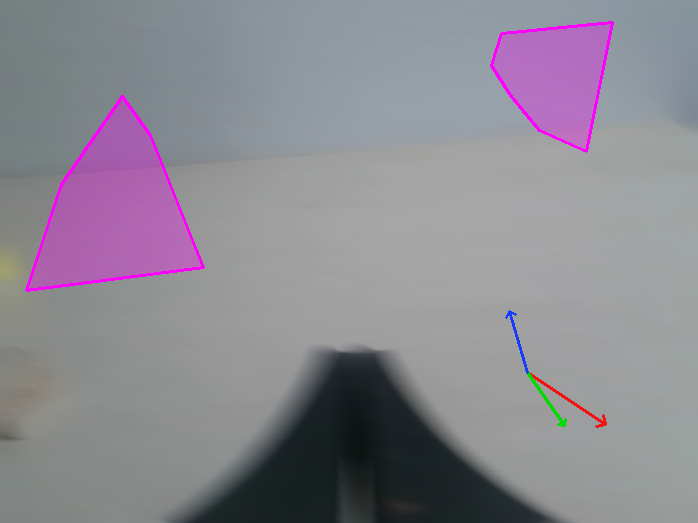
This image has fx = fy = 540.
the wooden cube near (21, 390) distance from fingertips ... 31 cm
